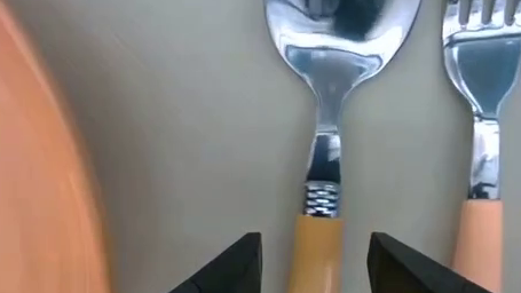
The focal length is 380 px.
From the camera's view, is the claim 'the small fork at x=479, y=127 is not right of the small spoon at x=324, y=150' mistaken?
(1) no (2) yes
(2) yes
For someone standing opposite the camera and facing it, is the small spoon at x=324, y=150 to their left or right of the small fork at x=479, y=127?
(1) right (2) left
(1) right
